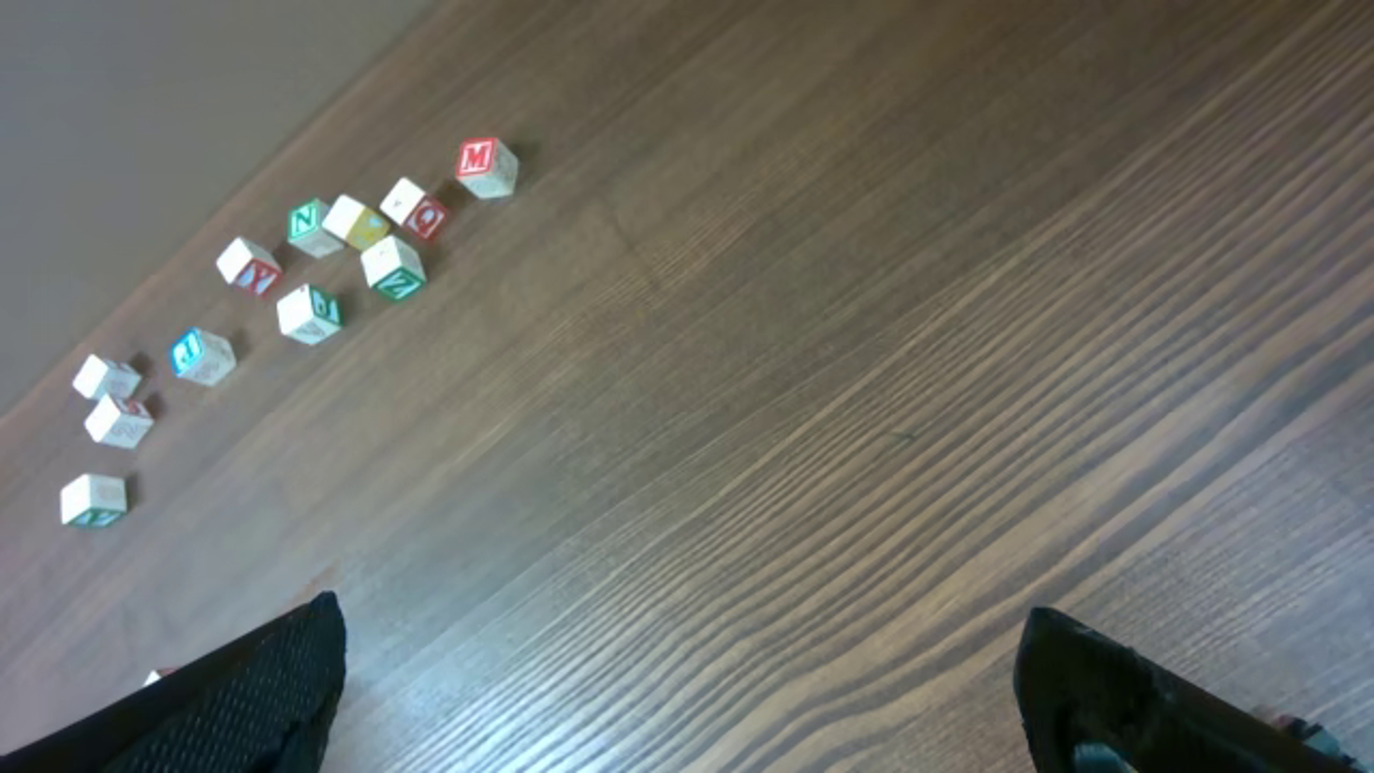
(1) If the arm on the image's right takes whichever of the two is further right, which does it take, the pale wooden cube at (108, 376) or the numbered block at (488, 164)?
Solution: The numbered block
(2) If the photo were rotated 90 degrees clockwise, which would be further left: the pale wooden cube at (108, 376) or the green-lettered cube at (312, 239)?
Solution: The pale wooden cube
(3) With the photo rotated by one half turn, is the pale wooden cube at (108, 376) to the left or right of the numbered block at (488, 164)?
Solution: Right
